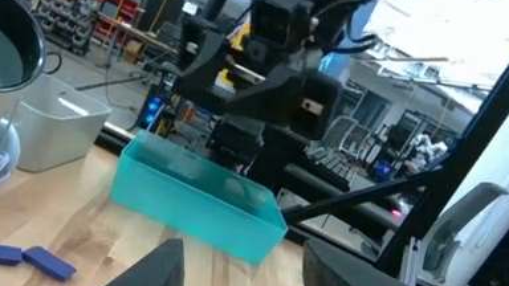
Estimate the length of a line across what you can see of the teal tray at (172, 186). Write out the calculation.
Actual size: about 23.6 cm
Edge pixels: (119, 161), (283, 236)
Size in the image = sqrt((283 - 119)^2 + (236 - 161)^2) = 180 px
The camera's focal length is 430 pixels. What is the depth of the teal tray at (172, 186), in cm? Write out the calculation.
Distance = focal length * actual size / size in the image = 430 * 23.6 / 180 = 56.4 cm
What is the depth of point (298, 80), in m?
0.400
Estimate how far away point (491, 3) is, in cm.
351.4
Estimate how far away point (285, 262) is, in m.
0.639
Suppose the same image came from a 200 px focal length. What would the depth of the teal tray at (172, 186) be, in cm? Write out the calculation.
Distance = focal length * actual size / size in the image = 200 * 23.6 / 180 = 26.2 cm
